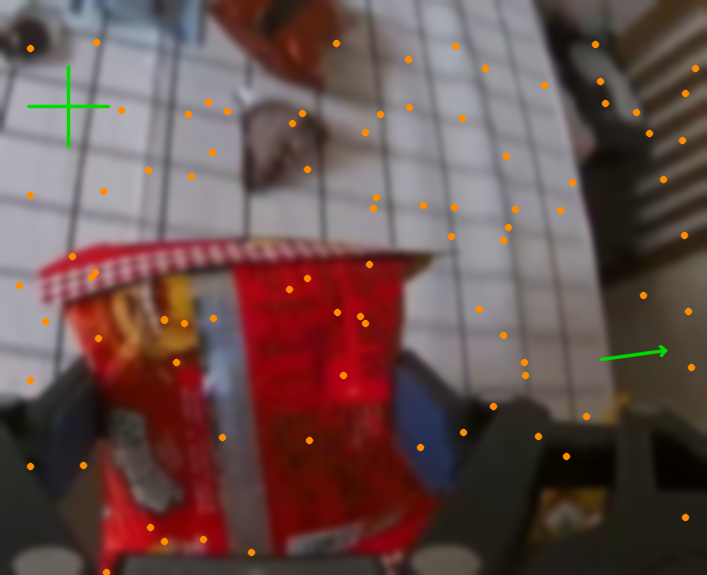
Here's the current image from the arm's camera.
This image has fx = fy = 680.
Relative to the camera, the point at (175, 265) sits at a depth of thirteen centimetres.
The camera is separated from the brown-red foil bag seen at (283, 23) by thirty-six centimetres.
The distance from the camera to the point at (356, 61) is forty-four centimetres.
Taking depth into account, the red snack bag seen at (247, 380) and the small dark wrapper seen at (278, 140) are twenty-five centimetres apart.
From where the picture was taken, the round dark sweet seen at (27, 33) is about thirty-two centimetres away.
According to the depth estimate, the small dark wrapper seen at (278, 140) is thirty-six centimetres from the camera.
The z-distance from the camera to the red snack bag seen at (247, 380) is thirteen centimetres.
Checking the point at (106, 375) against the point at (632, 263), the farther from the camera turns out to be the point at (632, 263).
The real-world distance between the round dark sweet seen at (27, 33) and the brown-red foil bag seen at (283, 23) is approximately fifteen centimetres.
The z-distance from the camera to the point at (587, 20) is one hundred eight centimetres.
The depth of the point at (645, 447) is nine centimetres.
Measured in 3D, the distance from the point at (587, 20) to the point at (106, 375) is one hundred sixteen centimetres.
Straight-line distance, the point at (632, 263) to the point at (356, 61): eighty-one centimetres.
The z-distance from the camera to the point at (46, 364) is twenty-nine centimetres.
